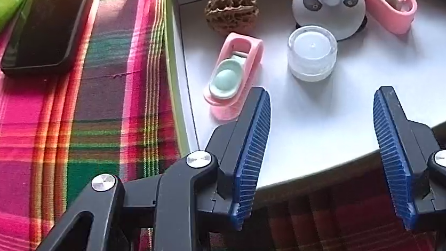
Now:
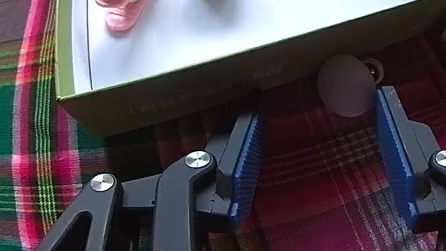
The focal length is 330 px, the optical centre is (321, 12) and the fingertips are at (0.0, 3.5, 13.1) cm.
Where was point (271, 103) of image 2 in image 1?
[369, 185]
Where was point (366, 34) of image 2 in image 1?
out of view
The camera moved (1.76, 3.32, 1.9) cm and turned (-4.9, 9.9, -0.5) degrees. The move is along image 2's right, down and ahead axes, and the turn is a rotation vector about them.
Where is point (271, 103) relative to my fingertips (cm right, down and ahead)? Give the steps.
Match in image 1: (369, 185)
Lens distortion: too large to triangulate
Depth ≈ 13.4 cm
Right of the camera ≈ -2.1 cm
Down from the camera ≈ 3.9 cm
Offset = (right, down, depth) - fingertips = (-2.1, 3.9, 13.4) - (0.0, 3.5, 13.1) = (-2.1, 0.4, 0.3) cm
Would the fingertips close on that exact spot? maybe
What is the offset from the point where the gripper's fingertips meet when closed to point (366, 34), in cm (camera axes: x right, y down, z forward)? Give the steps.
Match in image 1: out of view, so can't triangulate
Depth ≈ 13.6 cm
Right of the camera = (x - centre x) × depth / focal length = (366 - 321) × 13.6 / 330 = 1.9 cm
Down from the camera = (y - centre y) × depth / focal length = (34 - 12) × 13.6 / 330 = 0.9 cm
Offset = (right, down, depth) - fingertips = (1.9, 0.9, 13.6) - (0.0, 3.5, 13.1) = (1.9, -2.6, 0.5) cm
Would the fingertips close on that exact spot? no
